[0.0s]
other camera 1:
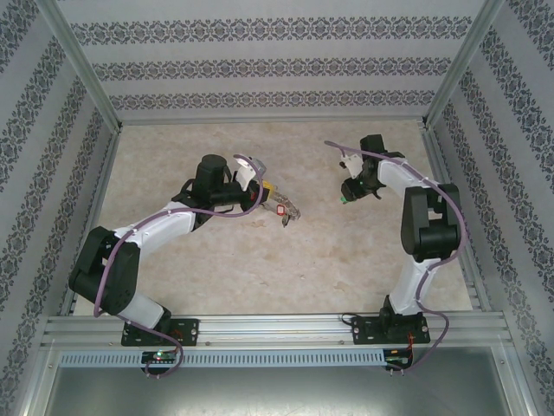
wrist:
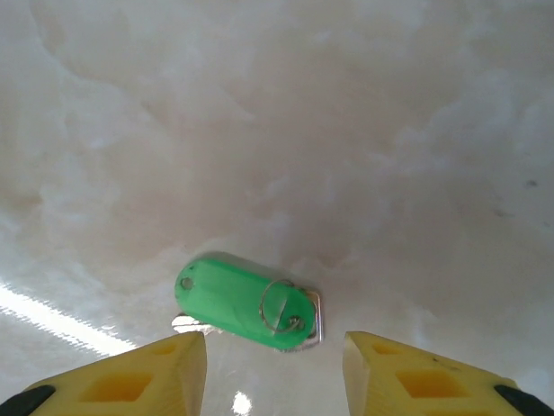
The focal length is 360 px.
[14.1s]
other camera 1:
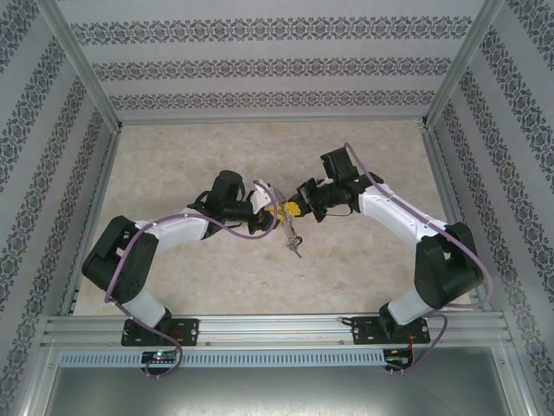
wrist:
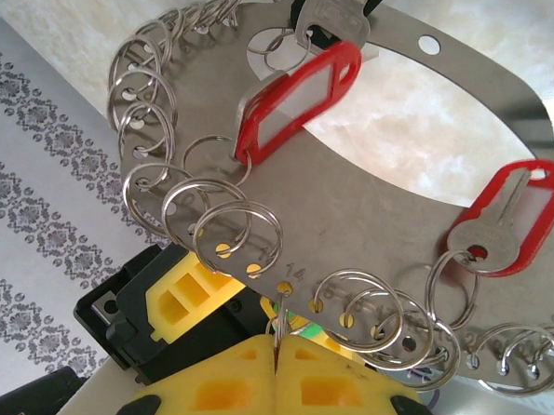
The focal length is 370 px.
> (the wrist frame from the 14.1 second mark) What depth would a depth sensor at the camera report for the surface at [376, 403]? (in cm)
About 6.0cm.
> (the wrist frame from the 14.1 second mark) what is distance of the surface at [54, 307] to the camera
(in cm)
About 62.3cm.
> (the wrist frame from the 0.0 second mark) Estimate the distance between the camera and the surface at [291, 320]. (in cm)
About 11.9cm.
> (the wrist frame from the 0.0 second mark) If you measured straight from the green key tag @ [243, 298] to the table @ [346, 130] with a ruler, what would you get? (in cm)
About 6.6cm.
